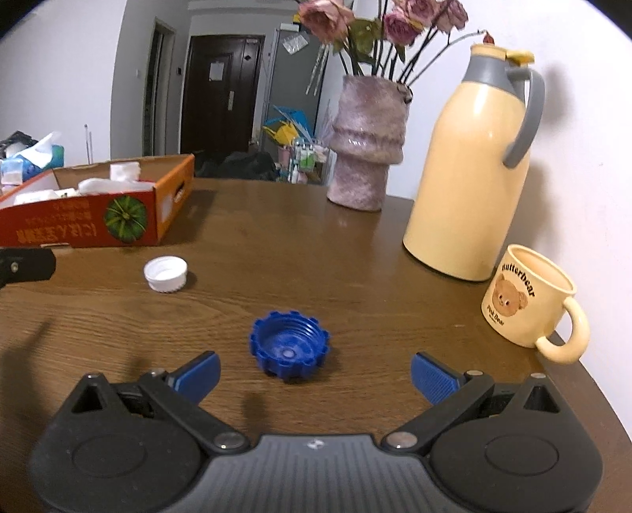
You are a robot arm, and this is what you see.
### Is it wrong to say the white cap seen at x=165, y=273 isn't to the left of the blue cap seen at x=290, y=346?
Yes

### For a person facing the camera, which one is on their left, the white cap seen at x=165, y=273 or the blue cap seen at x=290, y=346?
The blue cap

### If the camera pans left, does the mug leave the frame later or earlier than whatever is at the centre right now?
Earlier

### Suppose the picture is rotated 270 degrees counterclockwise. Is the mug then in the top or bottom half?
Bottom

